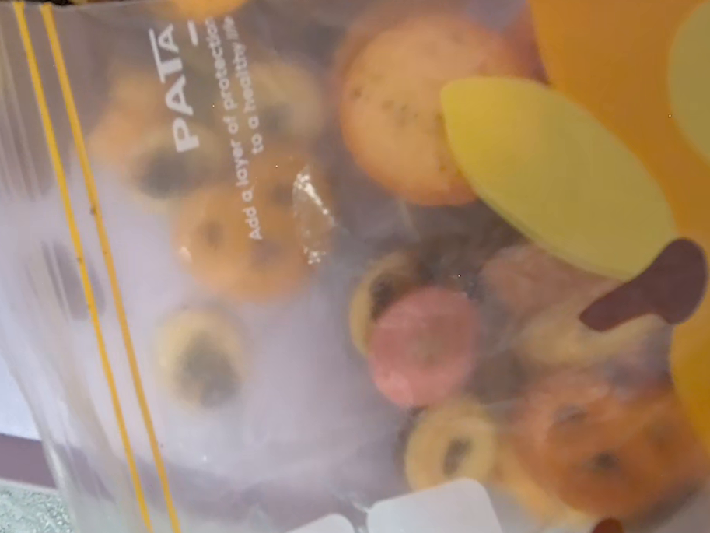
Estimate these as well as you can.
1. How far back from the lens is the spot at pixel (x=670, y=369)?
1. 241 mm
2. 131 mm
2
2. Need the closer of the spot at pixel (x=15, y=458) and the spot at pixel (x=334, y=120) to the camera.
1. the spot at pixel (x=334, y=120)
2. the spot at pixel (x=15, y=458)
1
3. What's the camera depth reading for the spot at pixel (x=500, y=19)?
1. 240 mm
2. 61 mm
3. 121 mm
3
4. The spot at pixel (x=372, y=117): less than 60 mm from camera?
1. Yes
2. No
2
5. Is the spot at pixel (x=390, y=108) nearer than 50 mm to the camera or not?
1. Yes
2. No
2
6. Is distance camera to the spot at pixel (x=621, y=36) smaller than 73 mm?
1. Yes
2. No
2
